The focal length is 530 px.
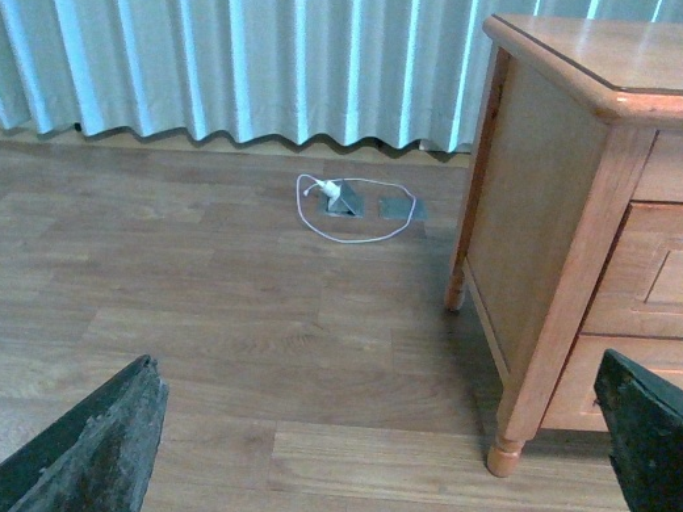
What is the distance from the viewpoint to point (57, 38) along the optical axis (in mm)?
1425

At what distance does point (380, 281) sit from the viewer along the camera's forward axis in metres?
1.078

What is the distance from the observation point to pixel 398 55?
1475mm

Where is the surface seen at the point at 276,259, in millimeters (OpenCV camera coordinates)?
(-139, 7, 1118)

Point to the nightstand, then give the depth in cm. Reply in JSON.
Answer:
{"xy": [533, 212], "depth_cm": 58.8}

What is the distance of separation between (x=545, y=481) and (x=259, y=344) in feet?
1.585

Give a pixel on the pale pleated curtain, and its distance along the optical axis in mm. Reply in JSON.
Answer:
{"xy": [231, 42], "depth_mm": 1424}

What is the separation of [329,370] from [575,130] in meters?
0.533

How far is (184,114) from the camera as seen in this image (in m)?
1.558

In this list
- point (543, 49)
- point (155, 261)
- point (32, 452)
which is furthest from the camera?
point (155, 261)

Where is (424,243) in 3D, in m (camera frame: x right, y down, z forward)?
(0.191, -0.028, 1.219)

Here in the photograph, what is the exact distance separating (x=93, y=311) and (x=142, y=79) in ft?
2.704

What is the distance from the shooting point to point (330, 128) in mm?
1608

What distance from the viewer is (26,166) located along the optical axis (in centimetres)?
142.3

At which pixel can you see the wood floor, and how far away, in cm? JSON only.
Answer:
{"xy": [167, 290], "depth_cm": 100.6}

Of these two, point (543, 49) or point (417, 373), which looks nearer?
point (543, 49)

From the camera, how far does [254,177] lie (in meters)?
1.456

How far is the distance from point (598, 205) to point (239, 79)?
1232mm

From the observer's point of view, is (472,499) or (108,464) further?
(472,499)

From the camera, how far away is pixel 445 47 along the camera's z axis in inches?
58.53
